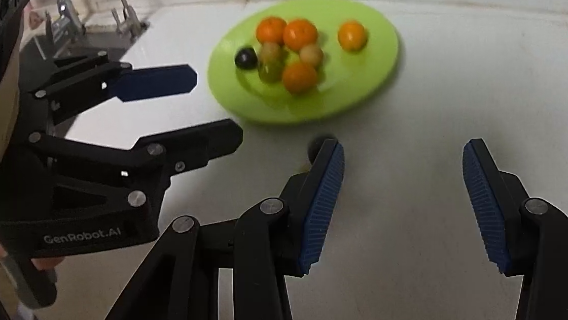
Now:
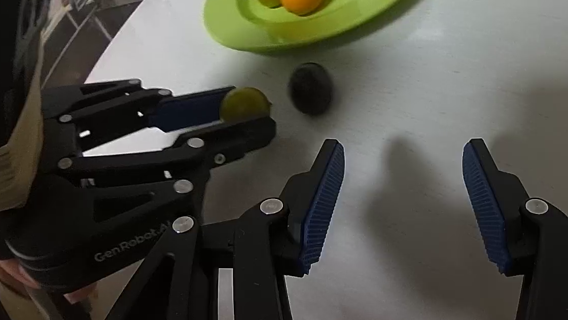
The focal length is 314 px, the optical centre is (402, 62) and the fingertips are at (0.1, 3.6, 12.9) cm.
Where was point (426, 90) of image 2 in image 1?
[397, 159]
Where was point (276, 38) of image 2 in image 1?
[270, 111]
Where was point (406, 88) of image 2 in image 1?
[382, 157]
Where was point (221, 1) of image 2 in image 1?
[222, 72]
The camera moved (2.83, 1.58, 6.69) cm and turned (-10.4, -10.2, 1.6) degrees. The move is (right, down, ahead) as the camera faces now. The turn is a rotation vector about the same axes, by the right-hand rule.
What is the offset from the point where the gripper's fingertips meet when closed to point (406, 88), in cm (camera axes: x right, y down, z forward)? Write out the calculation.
Same point in image 1: (382, 157)
Lens distortion: small
Without the rotation = (382, 157) rotated by (10.4, 10.2, -1.6) degrees = (440, 97)
Shift in x = 440 - 406 = 34 px
Pixels from centre = 440 - 402 = 38 px
Depth = (focal length * move right - pixels from centre * move ahead) / shift = (314 * 2.83 - 38 * 6.69) / 34 = (888.62 - 254.22) / 34 = 634.4 / 34 = 18.7 cm
Right of the camera = (x - centre x) * depth / focal length = (406 - 402) * 18.7 / 314 = 0.2 cm
Down from the camera = (y - centre y) * depth / focal length = (88 - 62) * 18.7 / 314 = 1.5 cm
Offset = (right, down, depth) - fingertips = (0.2, 1.5, 18.7) - (0.1, 3.6, 12.9) = (0.1, -2.1, 5.8) cm
Between the fingers? no
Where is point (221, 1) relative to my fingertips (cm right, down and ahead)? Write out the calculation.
Same point in image 1: (222, 72)
Lens distortion: large, but it has little effect on this depth
Without the rotation = (222, 72) rotated by (10.4, 10.2, -1.6) degrees = (288, 20)
Shift in x = 288 - 221 = 67 px
Pixels from centre = 288 - 402 = -114 px
Depth = (focal length * move right - pixels from centre * move ahead) / shift = (314 * 2.83 - (-114) * 6.69) / 67 = (888.62 - (-762.66)) / 67 = 1651.28 / 67 = 24.6 cm
Right of the camera: about -16.4 cm
Down from the camera: about -5.5 cm
Offset = (right, down, depth) - fingertips = (-16.4, -5.5, 24.6) - (0.1, 3.6, 12.9) = (-16.5, -9.1, 11.7) cm
Between the fingers? no
